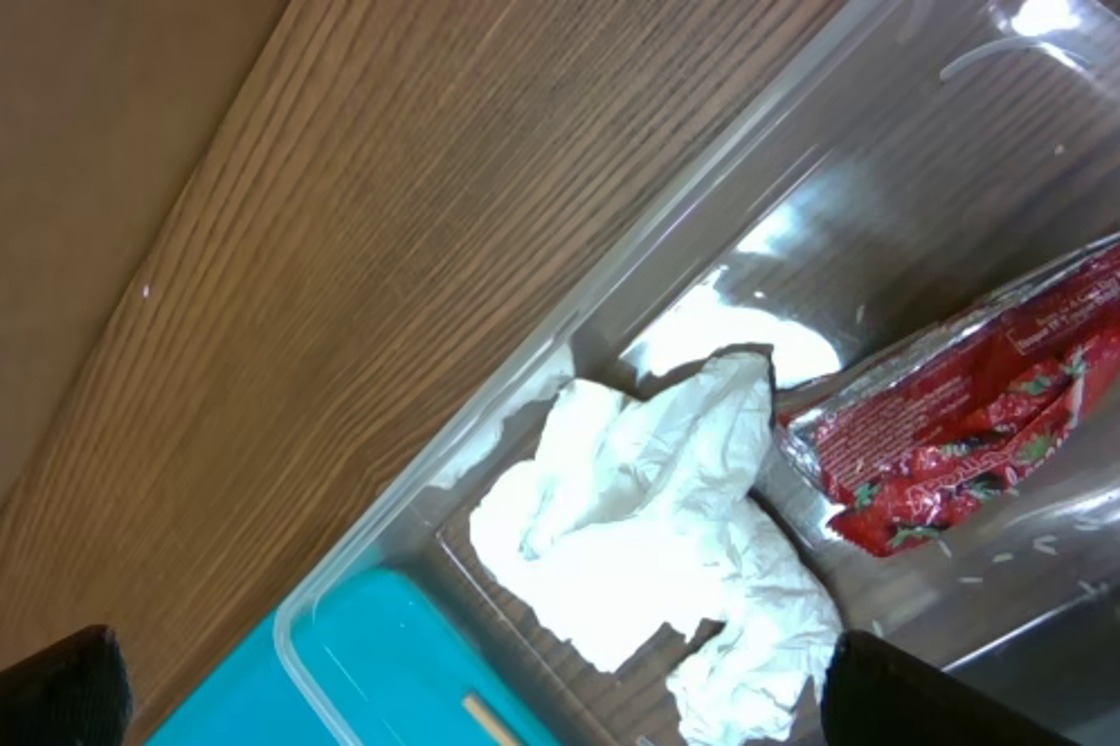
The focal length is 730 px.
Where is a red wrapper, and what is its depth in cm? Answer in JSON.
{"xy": [961, 407], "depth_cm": 20.8}
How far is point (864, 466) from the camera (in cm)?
22.5
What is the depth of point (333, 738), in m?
0.386
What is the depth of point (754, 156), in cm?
24.4
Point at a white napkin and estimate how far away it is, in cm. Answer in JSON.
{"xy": [621, 535], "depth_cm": 26.3}
